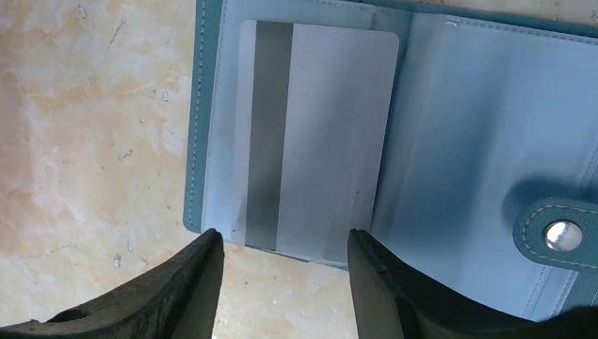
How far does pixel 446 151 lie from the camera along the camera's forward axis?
13.2 cm

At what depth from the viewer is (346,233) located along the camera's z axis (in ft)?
0.504

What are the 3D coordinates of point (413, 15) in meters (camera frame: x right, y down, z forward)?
(0.037, -0.049, 0.131)

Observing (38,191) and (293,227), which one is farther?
(38,191)

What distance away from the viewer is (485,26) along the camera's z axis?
12.0 cm

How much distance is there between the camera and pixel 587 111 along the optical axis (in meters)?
0.115

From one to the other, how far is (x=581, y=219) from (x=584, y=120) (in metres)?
0.029

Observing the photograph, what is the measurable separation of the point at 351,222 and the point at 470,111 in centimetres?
5.6

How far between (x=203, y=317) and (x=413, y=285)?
0.198ft

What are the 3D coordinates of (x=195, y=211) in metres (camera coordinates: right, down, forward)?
(-0.044, 0.018, 0.174)

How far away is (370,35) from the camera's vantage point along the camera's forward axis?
133 millimetres

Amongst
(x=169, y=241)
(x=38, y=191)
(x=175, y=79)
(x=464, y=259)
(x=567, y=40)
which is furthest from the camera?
(x=38, y=191)

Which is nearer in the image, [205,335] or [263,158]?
[205,335]

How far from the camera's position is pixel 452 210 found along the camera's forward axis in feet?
0.446

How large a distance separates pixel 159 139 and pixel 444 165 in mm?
128

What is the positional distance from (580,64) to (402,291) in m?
0.082

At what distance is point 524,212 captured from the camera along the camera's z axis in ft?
0.385

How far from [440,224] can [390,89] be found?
0.049 metres

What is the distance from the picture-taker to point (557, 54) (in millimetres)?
114

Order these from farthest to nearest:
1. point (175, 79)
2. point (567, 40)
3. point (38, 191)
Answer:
point (38, 191) > point (175, 79) > point (567, 40)

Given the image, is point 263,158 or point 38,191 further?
point 38,191

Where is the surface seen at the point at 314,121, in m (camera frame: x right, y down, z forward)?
(0.005, -0.017, 0.144)

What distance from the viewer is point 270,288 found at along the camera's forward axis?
188 millimetres
